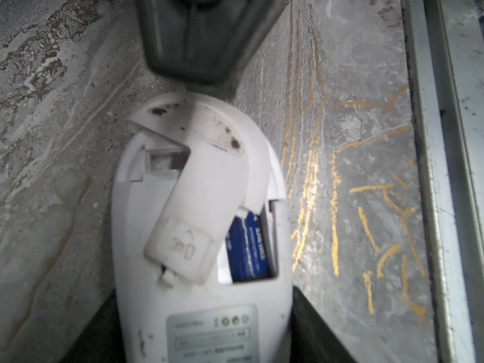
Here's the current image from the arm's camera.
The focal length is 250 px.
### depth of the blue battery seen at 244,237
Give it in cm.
Estimated at 7.8 centimeters.

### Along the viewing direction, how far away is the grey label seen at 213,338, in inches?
It's 2.9 inches away.

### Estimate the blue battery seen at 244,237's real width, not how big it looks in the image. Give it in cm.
The blue battery seen at 244,237: about 1.2 centimeters.

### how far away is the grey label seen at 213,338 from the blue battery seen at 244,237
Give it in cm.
roughly 2.9 centimeters

